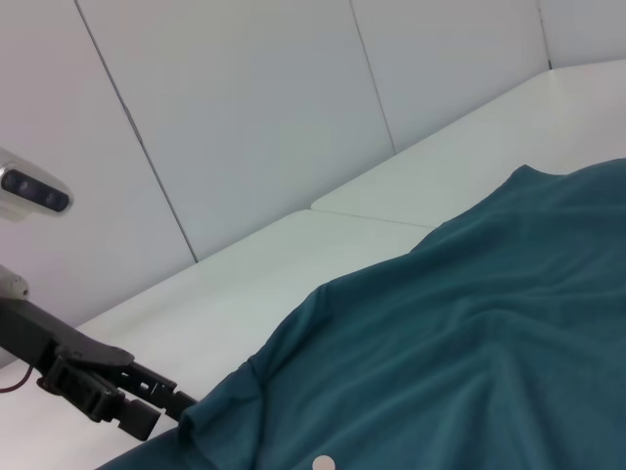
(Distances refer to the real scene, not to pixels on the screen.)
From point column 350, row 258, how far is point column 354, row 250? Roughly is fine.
19 millimeters.
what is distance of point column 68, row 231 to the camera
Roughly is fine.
755 millimeters.
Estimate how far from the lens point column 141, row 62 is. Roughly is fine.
769 millimeters.
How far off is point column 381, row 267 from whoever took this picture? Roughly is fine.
529 millimeters.
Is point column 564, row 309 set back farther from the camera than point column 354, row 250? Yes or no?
No.
